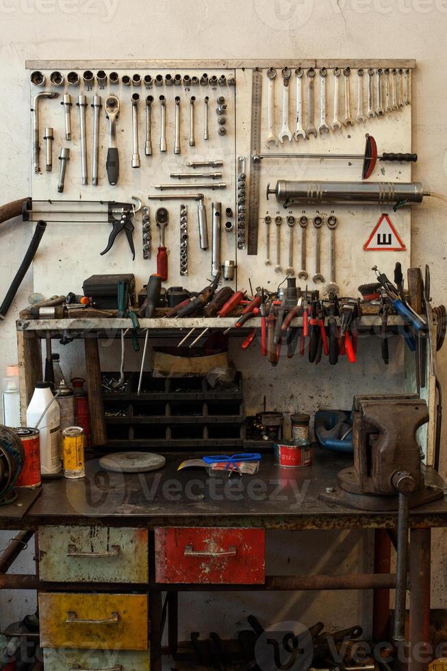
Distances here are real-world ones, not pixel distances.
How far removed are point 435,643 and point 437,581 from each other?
246mm

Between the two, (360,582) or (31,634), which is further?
(31,634)

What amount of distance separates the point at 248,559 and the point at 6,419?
0.92 meters

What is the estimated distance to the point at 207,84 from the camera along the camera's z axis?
6.98 feet

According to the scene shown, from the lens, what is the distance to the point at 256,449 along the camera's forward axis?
206 cm

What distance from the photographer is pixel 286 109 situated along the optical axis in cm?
213

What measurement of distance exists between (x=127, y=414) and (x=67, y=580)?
0.56 m

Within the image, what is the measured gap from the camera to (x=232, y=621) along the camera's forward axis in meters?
2.37

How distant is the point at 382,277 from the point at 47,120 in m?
1.22

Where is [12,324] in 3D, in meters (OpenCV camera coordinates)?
(-0.74, -0.04, 2.27)

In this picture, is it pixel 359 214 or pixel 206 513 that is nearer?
pixel 206 513

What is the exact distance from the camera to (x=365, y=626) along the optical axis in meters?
2.36

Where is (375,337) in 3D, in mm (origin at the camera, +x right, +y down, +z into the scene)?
(527, 8, 2232)

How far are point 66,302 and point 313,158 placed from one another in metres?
0.94

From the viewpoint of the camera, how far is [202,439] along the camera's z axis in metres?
2.04

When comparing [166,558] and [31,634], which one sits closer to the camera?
[166,558]

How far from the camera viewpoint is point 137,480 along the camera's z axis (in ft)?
6.08

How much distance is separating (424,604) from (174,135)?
1594mm

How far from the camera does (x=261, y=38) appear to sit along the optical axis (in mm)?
2139

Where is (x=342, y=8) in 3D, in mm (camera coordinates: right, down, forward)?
(394, -1082, 2131)

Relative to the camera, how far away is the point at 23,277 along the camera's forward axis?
87.0 inches
